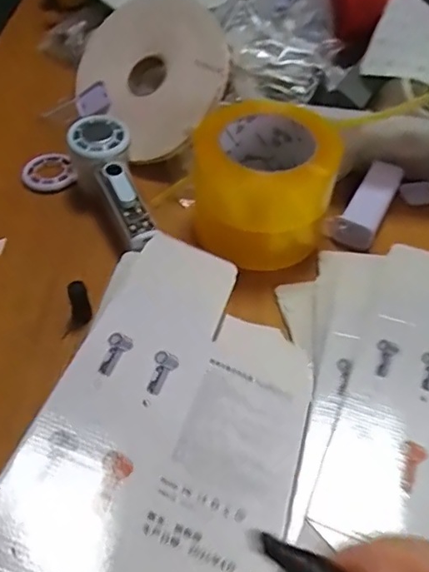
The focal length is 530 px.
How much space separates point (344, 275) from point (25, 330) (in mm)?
254

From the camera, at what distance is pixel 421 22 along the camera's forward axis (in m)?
0.522

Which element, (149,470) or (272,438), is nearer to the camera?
(149,470)

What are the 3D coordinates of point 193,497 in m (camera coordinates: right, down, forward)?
(-0.010, 0.106, 0.262)

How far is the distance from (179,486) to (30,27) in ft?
2.162

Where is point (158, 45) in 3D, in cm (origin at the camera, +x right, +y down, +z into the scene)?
(-5.5, -23.6, 52.1)

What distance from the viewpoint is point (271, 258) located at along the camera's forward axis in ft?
1.501

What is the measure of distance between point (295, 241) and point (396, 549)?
1.066ft

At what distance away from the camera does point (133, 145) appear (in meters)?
0.532

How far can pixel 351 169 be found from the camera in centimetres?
51.7

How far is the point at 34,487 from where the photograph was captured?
0.241 m

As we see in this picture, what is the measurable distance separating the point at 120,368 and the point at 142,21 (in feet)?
1.241

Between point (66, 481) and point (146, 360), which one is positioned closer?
point (66, 481)

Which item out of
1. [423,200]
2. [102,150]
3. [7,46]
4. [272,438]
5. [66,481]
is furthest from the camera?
[7,46]

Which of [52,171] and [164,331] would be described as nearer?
[164,331]

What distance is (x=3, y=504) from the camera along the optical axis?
23.4 centimetres

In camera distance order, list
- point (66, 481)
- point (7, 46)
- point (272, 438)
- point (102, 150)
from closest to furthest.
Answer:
1. point (66, 481)
2. point (272, 438)
3. point (102, 150)
4. point (7, 46)

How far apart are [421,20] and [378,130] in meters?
0.136

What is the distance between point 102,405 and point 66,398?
20 mm

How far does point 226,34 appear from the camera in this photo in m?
0.526

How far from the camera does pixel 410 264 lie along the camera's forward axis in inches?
16.95

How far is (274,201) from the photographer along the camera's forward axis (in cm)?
42.4

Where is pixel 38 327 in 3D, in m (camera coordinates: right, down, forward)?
(-0.137, 0.033, 0.405)
